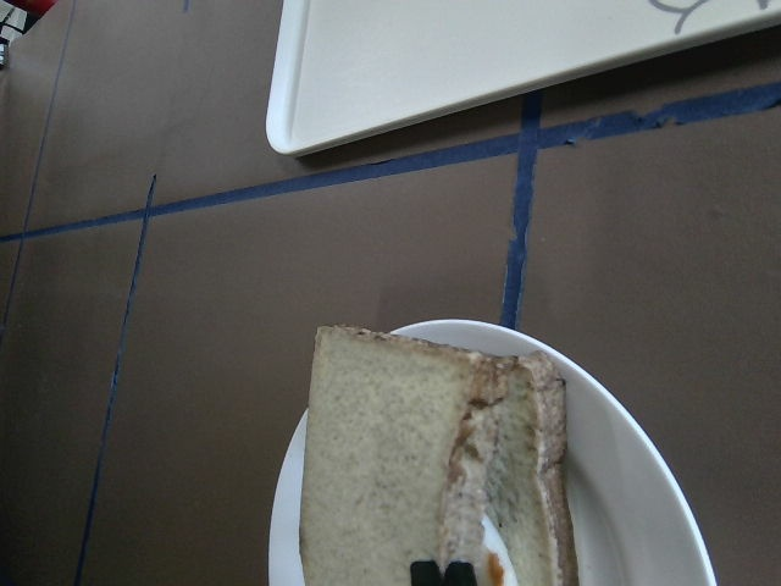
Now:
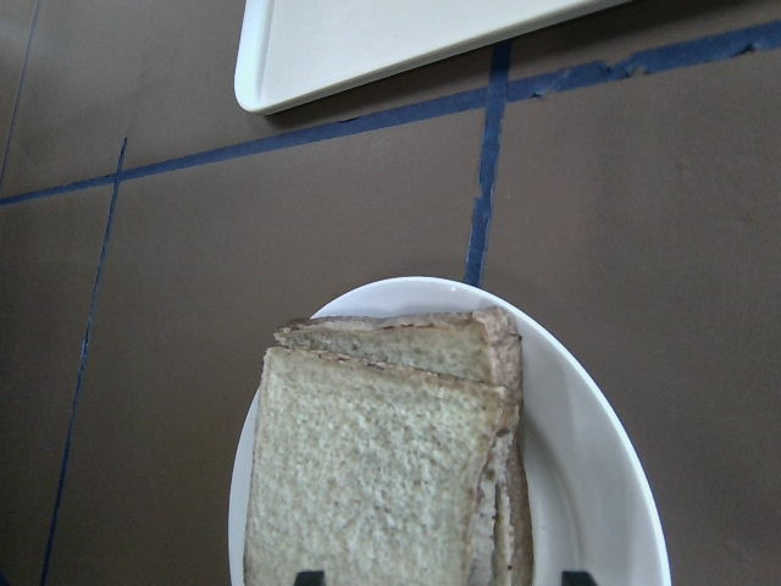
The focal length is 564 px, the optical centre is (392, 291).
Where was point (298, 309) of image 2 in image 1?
hidden
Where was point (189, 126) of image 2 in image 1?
[219, 165]
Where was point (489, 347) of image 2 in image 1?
[536, 392]
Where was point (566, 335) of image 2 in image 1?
[606, 376]
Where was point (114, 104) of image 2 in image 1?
[142, 142]
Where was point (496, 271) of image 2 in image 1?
[532, 312]
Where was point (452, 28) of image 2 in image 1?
[482, 76]
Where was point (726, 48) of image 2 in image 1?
[756, 101]
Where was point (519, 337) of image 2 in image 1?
[563, 382]
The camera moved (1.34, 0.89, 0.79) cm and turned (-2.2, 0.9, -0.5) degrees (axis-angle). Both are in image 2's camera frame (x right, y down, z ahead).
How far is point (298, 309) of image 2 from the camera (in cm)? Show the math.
Same point in image 1: hidden, so can't triangulate
Depth ≈ 31.9 cm
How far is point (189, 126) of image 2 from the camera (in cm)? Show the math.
Same point in image 1: (219, 165)
Lens distortion: small
Without the rotation = (219, 165) rotated by (2.2, -0.9, 0.5) degrees = (209, 140)
Parallax in x = 209 - 189 = 20 px
Pixels from centre = 209 - 392 = -183 px
Depth = (focal length · move right - pixels from centre · move ahead) / parallax = (564 · 1.34 - (-183) · 0.79) / 20 = (755.76 - (-144.57)) / 20 = 900.33 / 20 = 45.0 cm
